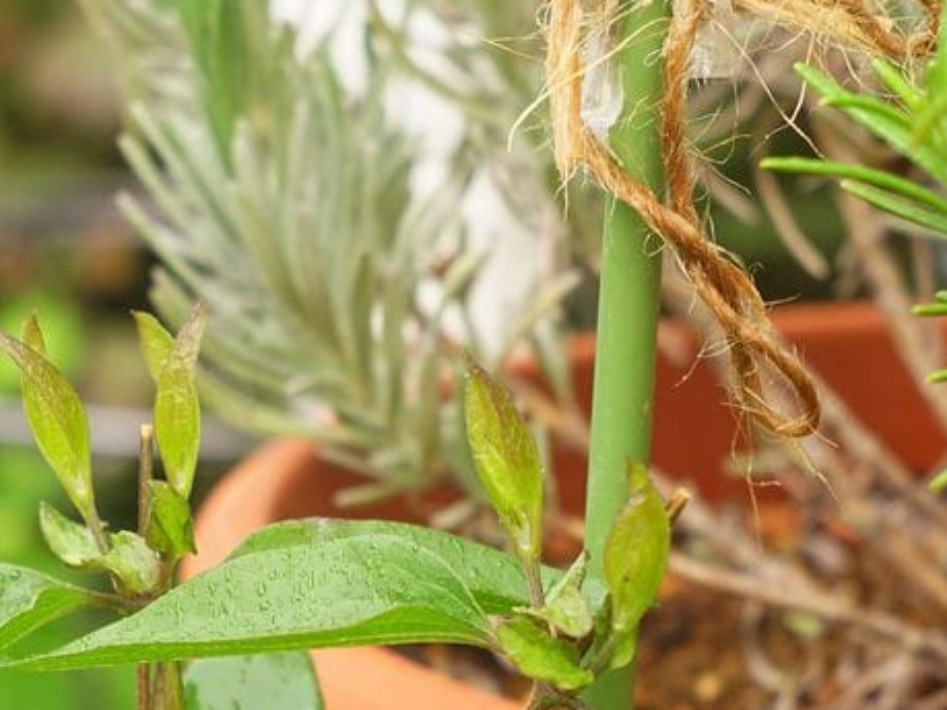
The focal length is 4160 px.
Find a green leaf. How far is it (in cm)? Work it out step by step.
Pixel: (296, 603)
Edges: (7, 661), (459, 578)
Size in pixels = sqrt((459 - 7)^2 + (661 - 578)^2) = 460 px
Real size: about 5.2 cm
Distance from the camera = focal length * real size / size in pixels = 4160 * 5.2 / 460 = 47.0 cm
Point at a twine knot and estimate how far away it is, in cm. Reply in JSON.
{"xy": [694, 11], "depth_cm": 48.9}
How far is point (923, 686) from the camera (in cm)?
70.5
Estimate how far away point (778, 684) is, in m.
0.71
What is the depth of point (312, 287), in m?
0.64
